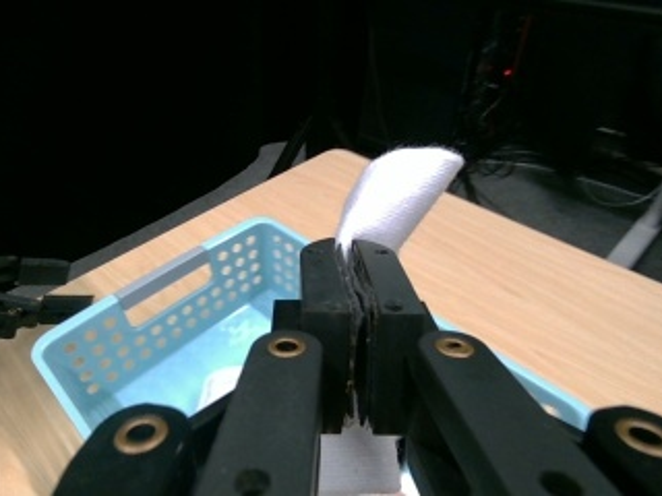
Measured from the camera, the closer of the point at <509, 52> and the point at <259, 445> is the point at <259, 445>.
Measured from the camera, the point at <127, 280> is 45.8cm away.
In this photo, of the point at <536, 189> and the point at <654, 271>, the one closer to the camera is the point at <654, 271>.
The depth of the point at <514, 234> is 52.9cm.
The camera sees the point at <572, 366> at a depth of 38.8cm.
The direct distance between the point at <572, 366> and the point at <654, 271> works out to 132.5cm.
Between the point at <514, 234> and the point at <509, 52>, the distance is 164.4cm.
